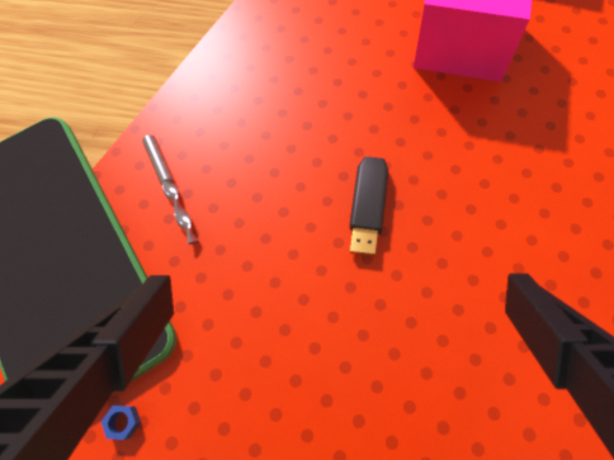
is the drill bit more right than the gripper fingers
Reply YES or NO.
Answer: NO.
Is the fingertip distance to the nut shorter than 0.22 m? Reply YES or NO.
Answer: YES.
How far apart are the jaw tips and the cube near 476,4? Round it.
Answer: Distance from the fingertips to the cube near 476,4: 0.16 m.
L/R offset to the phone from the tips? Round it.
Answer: To be in line with the phone, the fingertips should slide 0.14 m left.
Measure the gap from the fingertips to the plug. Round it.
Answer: The gap between the jaw tips and the plug is about 0.10 m.
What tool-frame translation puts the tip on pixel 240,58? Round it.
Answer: The TCP reaches pixel 240,58 after a tool-frame translation of 0.06 m left, 0.07 m up and 0.17 m forward.
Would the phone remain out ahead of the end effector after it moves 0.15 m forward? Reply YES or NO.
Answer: NO.
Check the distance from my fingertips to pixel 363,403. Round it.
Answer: Straight-line range from the fingertips to pixel 363,403: 0.10 m.
